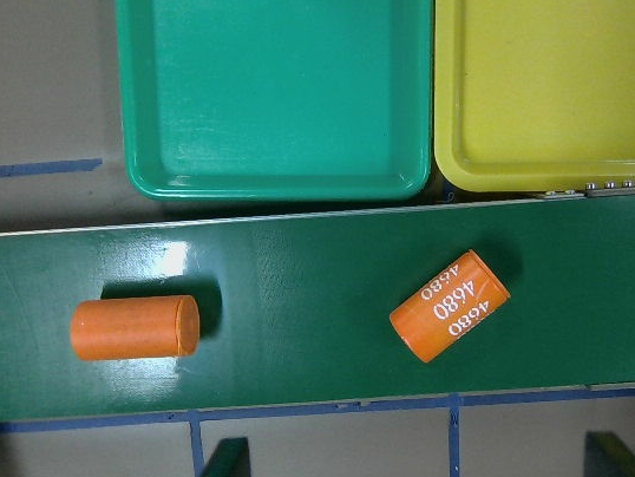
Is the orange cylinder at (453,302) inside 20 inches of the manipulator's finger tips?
yep
